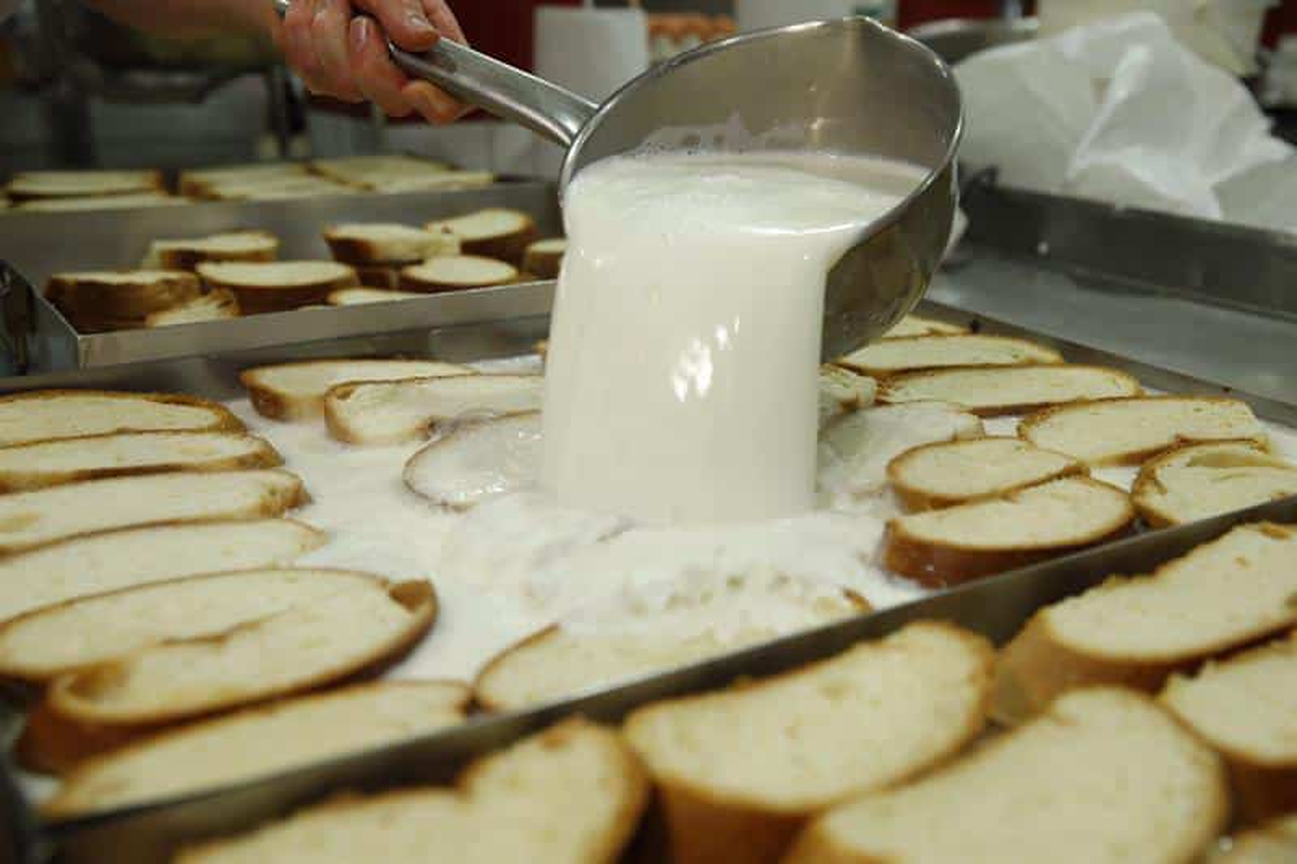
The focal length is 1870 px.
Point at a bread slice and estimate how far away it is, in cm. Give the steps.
Location: (260, 743)
Edge pixels: (42, 808), (467, 691)
Size in pixels = √((467 − 42)² + (808 − 691)²) = 441 px
Real size ≈ 12.0 cm
Distance = focal length × real size / size in pixels = 1870 × 12.0 / 441 = 50.9 cm
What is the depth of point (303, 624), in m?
0.568
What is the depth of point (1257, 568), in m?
0.600
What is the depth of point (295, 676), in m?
0.539
